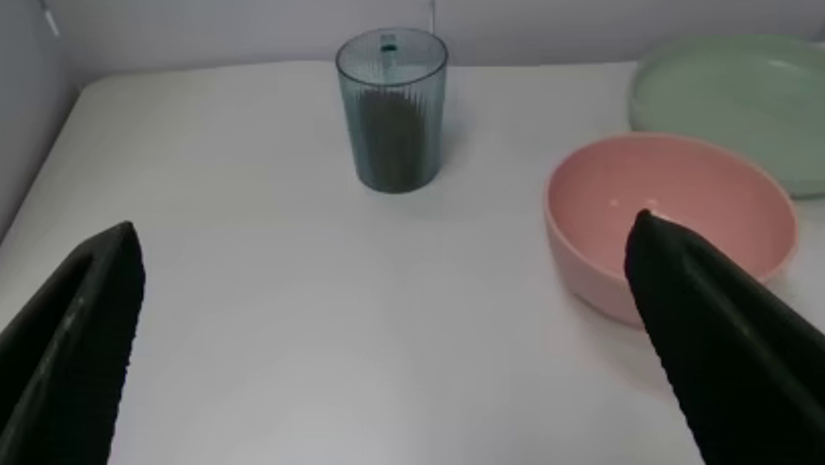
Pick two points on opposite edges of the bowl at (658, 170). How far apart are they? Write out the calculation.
Physical size ≈ 15.2 cm
Opposite edges: (555, 257), (772, 177)
Size in the image = √((772 - 555)² + (257 - 177)²) = 231 px
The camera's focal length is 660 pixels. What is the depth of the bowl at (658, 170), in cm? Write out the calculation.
Depth = focal length · physical size / size in the image = 660 · 15.2 / 231 = 43.4 cm
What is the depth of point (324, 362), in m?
0.442
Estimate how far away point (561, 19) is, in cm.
67.0
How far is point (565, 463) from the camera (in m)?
0.376
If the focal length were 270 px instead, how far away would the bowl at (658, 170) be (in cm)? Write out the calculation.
Depth = focal length · physical size / size in the image = 270 · 15.2 / 231 = 17.8 cm
